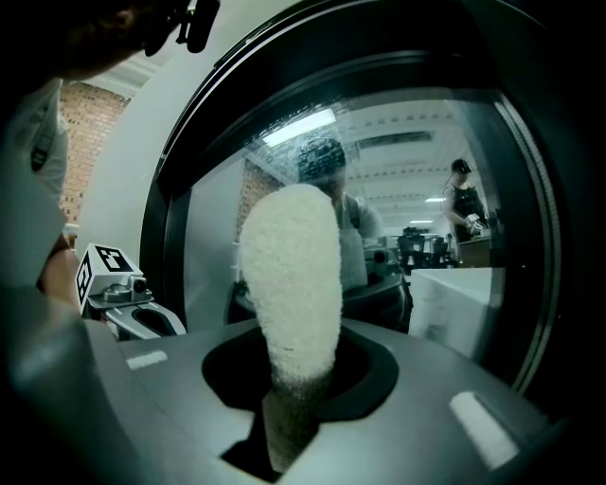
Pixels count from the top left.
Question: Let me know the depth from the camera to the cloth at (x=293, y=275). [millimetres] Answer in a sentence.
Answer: The cloth at (x=293, y=275) is at a depth of 64 mm.

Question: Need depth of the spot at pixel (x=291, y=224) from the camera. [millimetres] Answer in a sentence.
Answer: Measured from the camera, the spot at pixel (x=291, y=224) is 67 mm away.

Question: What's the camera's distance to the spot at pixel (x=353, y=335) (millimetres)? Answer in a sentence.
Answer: Seen from the camera, the spot at pixel (x=353, y=335) lies at a depth of 64 mm.

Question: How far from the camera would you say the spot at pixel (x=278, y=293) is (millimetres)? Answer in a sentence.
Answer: The photo places the spot at pixel (x=278, y=293) at a depth of 64 mm.

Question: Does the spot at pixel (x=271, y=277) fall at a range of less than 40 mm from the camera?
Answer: No

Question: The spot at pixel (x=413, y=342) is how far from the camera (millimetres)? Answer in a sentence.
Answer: The distance between the lens and the spot at pixel (x=413, y=342) is 48 mm.

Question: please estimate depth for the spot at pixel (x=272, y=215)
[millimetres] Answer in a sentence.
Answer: The distance between the lens and the spot at pixel (x=272, y=215) is 66 mm.

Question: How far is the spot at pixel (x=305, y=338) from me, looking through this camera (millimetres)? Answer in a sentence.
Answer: The distance between the lens and the spot at pixel (x=305, y=338) is 63 mm.

